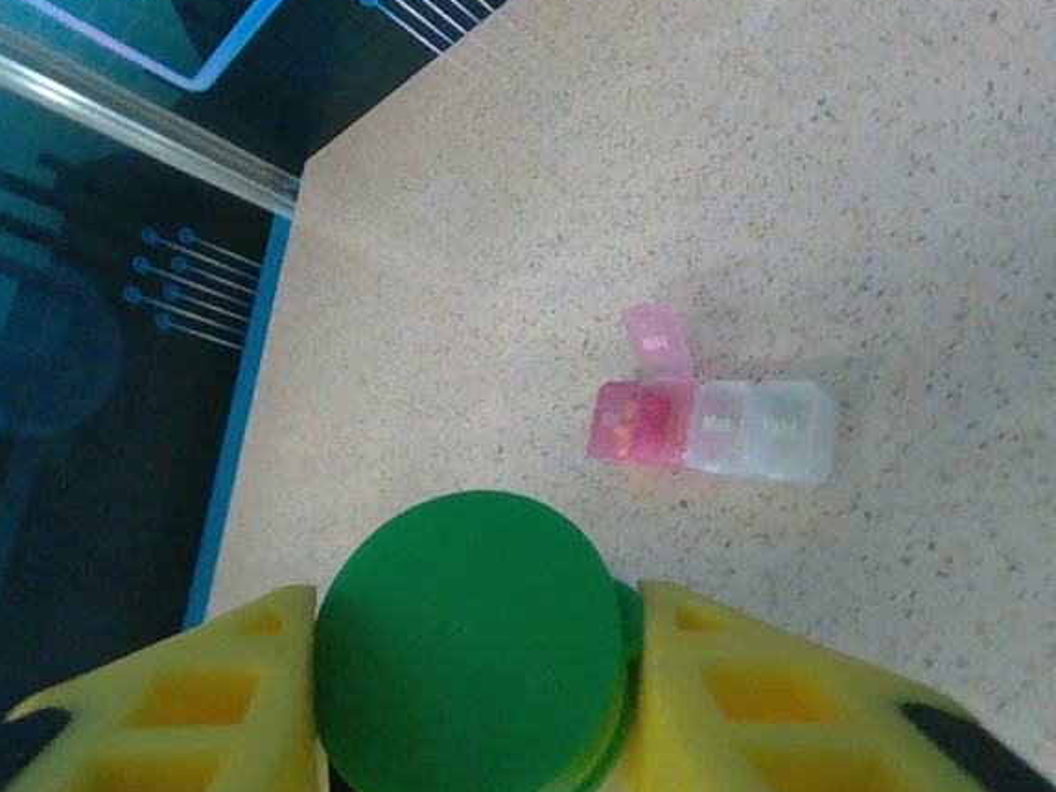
**Question:** If the pink lid @ [653, 326] is nudged a bit to the left in the camera view, does the horizontal gap between it and the green cap @ [480, 632] shrink?
**Answer:** yes

**Question:** With +z pointing forward from the camera, does the pink lid @ [653, 326] have the lesser z coordinate compared with the green cap @ [480, 632]?
**Answer:** no

